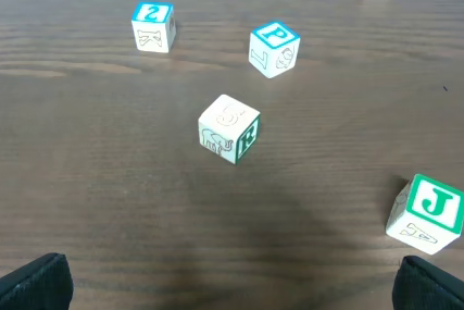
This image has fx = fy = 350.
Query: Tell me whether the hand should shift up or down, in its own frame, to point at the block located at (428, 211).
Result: down
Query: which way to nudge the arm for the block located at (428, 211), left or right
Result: right
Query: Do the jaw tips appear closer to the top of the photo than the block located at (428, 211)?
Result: no
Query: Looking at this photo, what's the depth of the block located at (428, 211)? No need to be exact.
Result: 19cm
